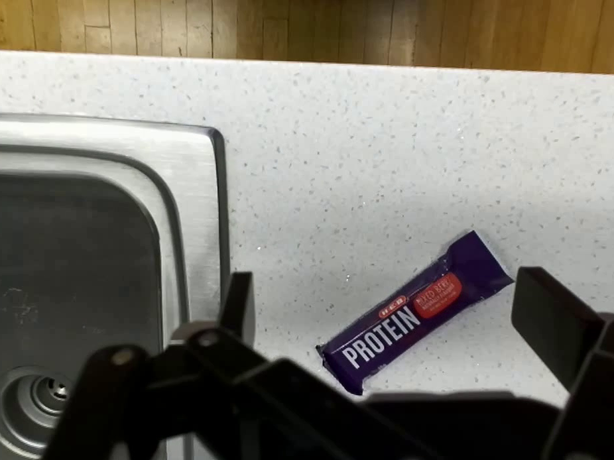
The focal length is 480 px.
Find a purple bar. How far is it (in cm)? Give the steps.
Location: (463, 277)
Endpoints: (332, 373), (493, 255)
Apparent size = √((493 - 332)² + (373 - 255)²) = 200 px
Actual size ≈ 13.7 cm
Depth = focal length · actual size / apparent size = 480 · 13.7 / 200 = 32.9 cm
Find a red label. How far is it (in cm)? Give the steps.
Location: (439, 293)
Endpoints: (416, 312), (459, 280)
Apparent size = √((459 - 416)² + (312 - 280)²) = 54 px
Actual size ≈ 3.6 cm
Depth = focal length · actual size / apparent size = 480 · 3.6 / 54 = 32.0 cm
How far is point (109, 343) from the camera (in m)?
0.505
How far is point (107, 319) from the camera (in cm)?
49.7
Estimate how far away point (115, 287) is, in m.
0.486
